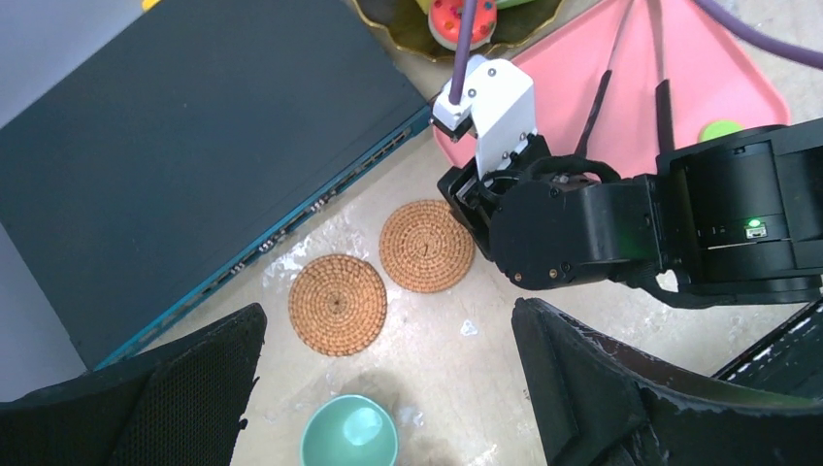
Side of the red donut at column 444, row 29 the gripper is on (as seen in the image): left
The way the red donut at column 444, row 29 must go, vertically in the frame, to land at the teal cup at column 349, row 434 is down.
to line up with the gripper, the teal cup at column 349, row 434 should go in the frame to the right.
